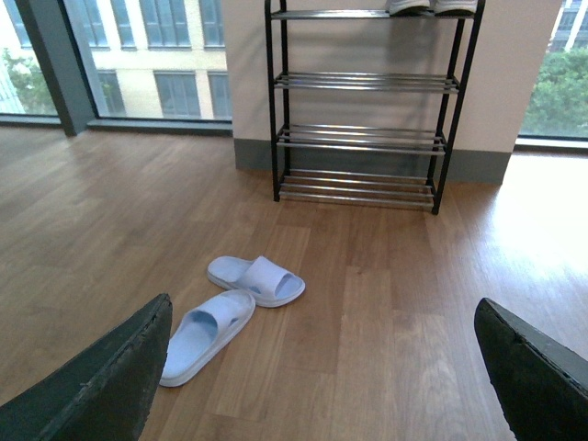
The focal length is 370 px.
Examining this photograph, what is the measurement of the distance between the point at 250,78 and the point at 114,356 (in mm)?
1205

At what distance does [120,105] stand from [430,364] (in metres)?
1.70

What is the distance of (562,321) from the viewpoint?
735mm

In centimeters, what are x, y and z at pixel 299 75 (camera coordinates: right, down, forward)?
(1.7, -45.5, 111.3)

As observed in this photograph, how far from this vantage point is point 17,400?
0.06 meters

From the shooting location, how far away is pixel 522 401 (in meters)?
0.08

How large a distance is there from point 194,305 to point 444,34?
95.1 centimetres

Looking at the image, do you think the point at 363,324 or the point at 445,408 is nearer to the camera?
the point at 445,408

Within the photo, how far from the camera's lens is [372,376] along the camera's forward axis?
64.5cm

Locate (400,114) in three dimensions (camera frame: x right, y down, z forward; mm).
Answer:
(336, -351, 1158)

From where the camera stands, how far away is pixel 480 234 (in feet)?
3.26

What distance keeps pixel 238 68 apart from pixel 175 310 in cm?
78.8

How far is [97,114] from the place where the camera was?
5.713 ft

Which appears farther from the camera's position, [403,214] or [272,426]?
[403,214]

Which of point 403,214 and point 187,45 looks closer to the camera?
point 403,214

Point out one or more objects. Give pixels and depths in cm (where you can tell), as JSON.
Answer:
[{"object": "grey skirting", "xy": [248, 155], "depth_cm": 129.9}, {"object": "rack", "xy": [362, 138]}, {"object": "slides", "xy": [208, 333], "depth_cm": 67.7}]

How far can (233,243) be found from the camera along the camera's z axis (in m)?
0.97

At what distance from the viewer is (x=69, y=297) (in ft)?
2.68
